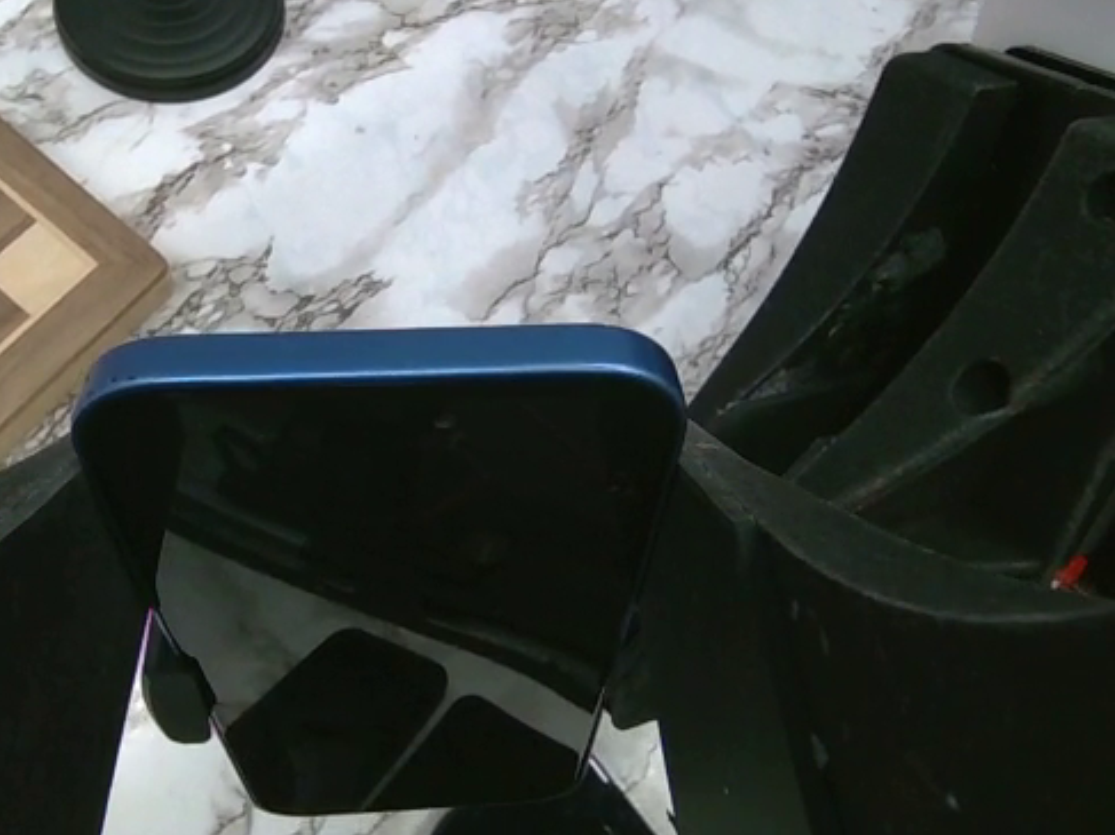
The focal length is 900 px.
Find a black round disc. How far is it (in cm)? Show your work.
Location: (191, 44)
Edge pixels: (53, 4), (282, 4)
Span in the image = 282 - 53 = 229 px
Actual span: about 10.9 cm
Distance = focal length * actual span / span in the image = 900 * 10.9 / 229 = 42.8 cm
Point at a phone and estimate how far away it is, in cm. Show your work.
Location: (415, 513)
Edge pixels: (156, 577), (646, 562)
Span in the image = sqrt((646 - 156)^2 + (577 - 562)^2) = 490 px
Actual span: about 6.5 cm
Distance = focal length * actual span / span in the image = 900 * 6.5 / 490 = 11.9 cm
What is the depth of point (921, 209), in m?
0.157
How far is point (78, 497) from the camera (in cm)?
10.6
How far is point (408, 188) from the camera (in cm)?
43.2
